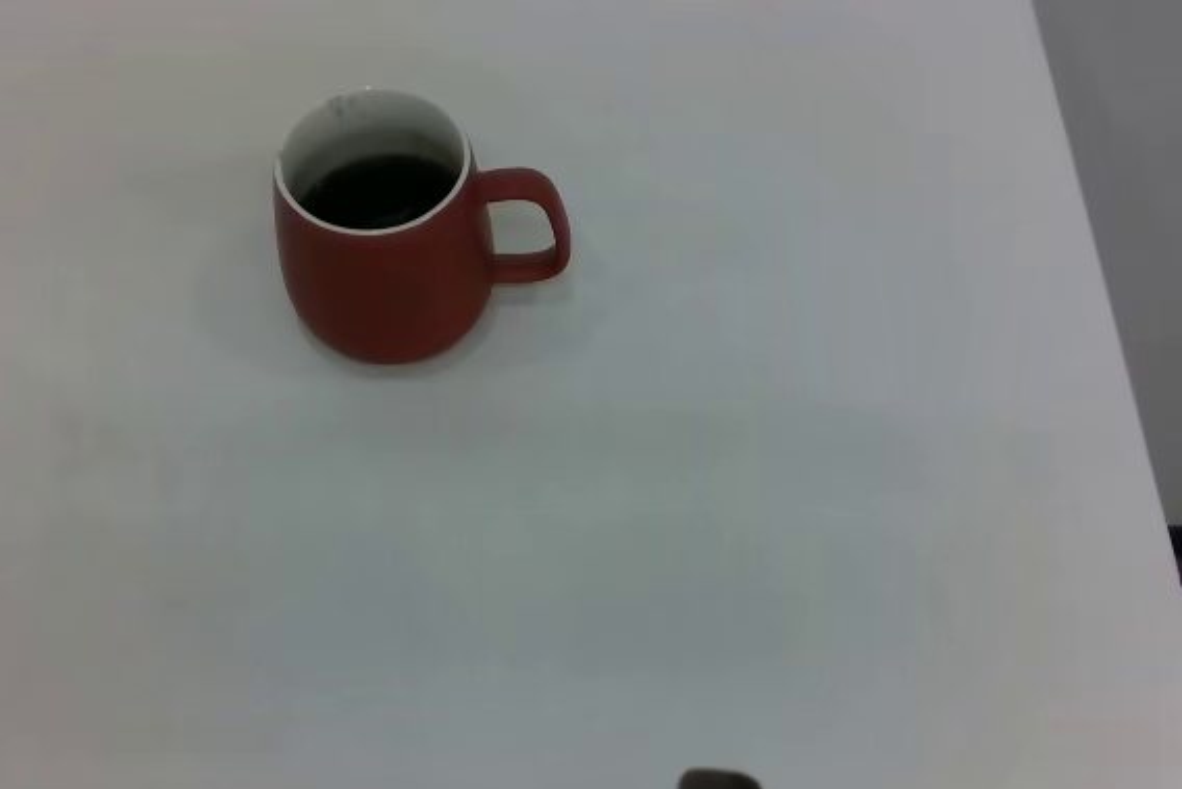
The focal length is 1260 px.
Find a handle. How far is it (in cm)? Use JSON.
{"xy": [500, 186], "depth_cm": 54.1}
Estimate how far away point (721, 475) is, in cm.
54.4
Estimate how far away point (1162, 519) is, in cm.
53.8
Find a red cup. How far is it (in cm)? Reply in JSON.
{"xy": [388, 296], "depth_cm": 52.7}
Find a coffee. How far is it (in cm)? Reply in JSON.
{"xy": [379, 192], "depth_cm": 58.0}
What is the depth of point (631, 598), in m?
0.515
